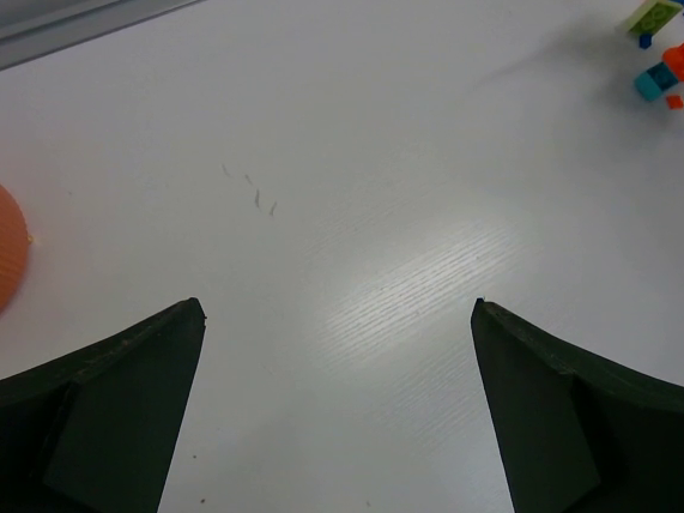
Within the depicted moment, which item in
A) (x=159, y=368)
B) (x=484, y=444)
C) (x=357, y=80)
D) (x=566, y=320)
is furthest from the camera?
(x=357, y=80)

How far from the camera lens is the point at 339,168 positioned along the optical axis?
0.448 meters

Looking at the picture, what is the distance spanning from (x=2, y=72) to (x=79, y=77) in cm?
6.4

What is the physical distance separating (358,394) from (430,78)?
327mm

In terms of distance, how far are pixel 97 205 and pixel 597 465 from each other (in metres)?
0.428

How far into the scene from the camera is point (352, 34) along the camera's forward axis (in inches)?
19.34

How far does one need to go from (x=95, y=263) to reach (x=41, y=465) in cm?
35.8

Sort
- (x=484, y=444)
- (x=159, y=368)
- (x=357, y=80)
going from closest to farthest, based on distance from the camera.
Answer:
(x=159, y=368)
(x=484, y=444)
(x=357, y=80)

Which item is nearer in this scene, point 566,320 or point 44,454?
point 44,454

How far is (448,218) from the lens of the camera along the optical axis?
449mm

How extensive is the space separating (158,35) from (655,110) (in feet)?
1.780

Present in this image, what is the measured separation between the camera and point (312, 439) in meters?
0.381

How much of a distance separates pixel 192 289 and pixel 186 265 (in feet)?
0.071

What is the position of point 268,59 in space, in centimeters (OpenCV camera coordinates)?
(-7.3, -19.7, 47.0)

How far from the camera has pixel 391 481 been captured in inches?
14.98

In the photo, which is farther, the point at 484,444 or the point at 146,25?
the point at 146,25

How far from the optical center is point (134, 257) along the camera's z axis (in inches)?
15.83

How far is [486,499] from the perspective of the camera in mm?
386

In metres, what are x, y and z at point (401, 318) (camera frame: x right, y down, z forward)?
(0.054, 0.055, 0.417)

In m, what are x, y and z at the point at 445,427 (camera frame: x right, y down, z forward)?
(0.088, 0.146, 0.397)

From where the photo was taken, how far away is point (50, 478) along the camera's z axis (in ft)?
0.256

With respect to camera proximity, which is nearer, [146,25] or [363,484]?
[363,484]

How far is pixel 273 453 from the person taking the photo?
1.231 feet
